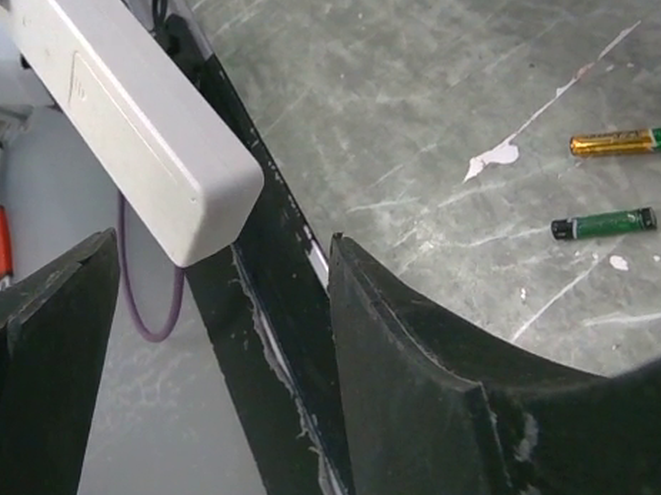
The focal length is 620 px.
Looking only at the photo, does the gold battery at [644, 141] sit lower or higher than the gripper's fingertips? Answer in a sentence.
In the photo, the gold battery at [644, 141] appears higher than the gripper's fingertips.
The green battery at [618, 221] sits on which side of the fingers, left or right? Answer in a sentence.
Pretty sure it's right.
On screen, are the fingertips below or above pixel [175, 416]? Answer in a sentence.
The fingertips appear above pixel [175, 416] in the picture.
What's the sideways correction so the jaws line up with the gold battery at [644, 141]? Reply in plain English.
18.7 cm right to line up with the gold battery at [644, 141].
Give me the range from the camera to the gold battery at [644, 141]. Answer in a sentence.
It's 28.0 cm away.
